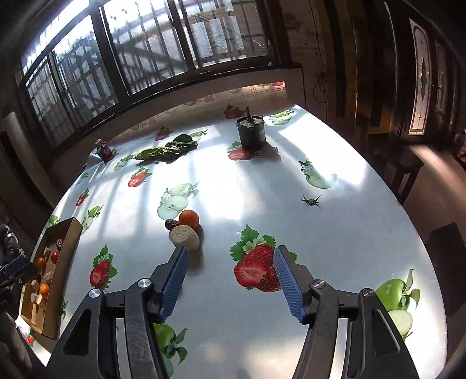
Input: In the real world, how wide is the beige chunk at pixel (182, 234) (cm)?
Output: About 3.9 cm.
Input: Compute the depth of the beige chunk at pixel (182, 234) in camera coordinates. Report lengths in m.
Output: About 0.219 m.
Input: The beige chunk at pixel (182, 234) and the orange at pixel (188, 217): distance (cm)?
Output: About 3.0 cm.
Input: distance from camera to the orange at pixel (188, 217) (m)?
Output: About 0.242 m.
